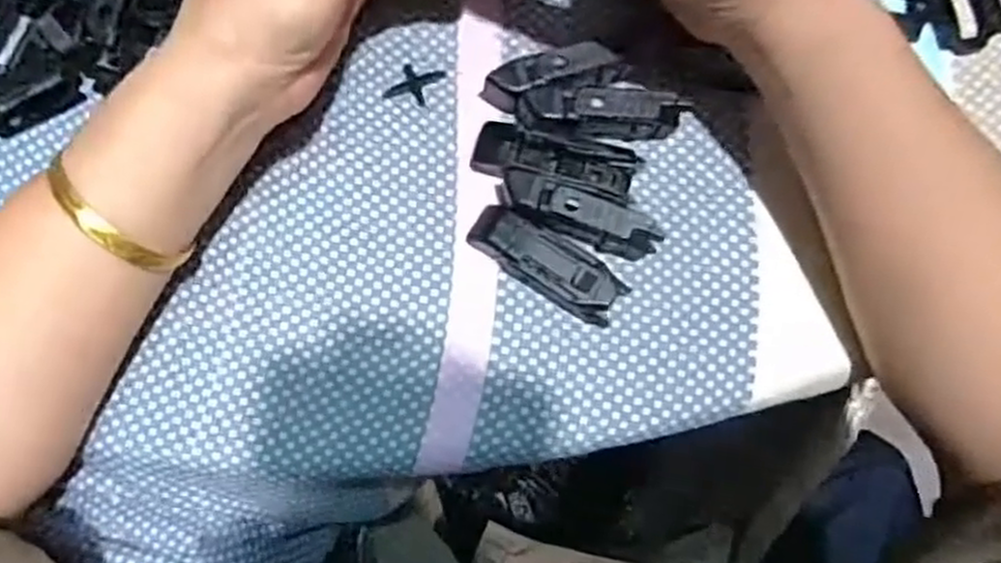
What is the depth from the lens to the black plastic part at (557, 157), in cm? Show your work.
Edges: (476, 144), (633, 177)
Real span across the line of sight ≈ 6.6 cm
Span in the image = √((633 - 476)² + (177 - 144)²) = 160 px
Focal length ≈ 770 px
Depth = focal length · real span / span in the image = 770 · 6.6 / 160 = 31.8 cm
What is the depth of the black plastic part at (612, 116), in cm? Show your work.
Edges: (514, 106), (679, 118)
Real span across the line of sight ≈ 6.7 cm
Span in the image = √((679 - 514)² + (118 - 106)²) = 165 px
Depth = focal length · real span / span in the image = 770 · 6.7 / 165 = 31.3 cm
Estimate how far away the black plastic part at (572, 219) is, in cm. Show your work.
Edges: (503, 178), (663, 240)
Real span across the line of sight ≈ 6.9 cm
Span in the image = √((663 - 503)² + (240 - 178)²) = 172 px
Depth = focal length · real span / span in the image = 770 · 6.9 / 172 = 30.9 cm
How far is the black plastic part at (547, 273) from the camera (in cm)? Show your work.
Edges: (479, 217), (613, 305)
Real span across the line of sight ≈ 6.4 cm
Span in the image = √((613 - 479)² + (305 - 217)²) = 160 px
Depth = focal length · real span / span in the image = 770 · 6.4 / 160 = 30.8 cm
